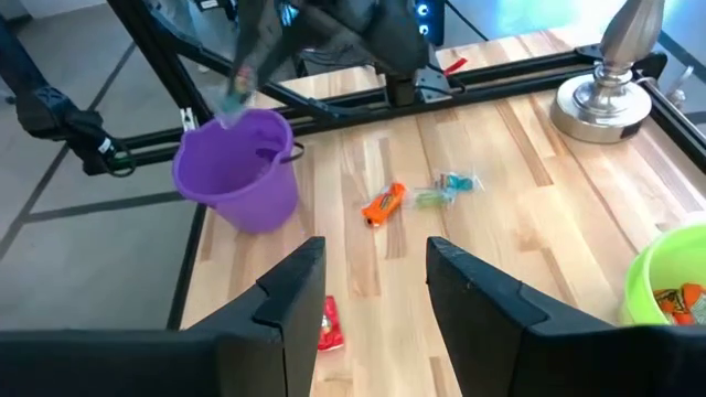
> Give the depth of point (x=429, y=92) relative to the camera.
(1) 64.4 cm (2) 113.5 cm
(1)
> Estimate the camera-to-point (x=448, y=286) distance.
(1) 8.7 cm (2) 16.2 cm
(1)
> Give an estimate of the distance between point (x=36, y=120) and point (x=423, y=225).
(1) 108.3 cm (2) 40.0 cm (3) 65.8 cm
(3)
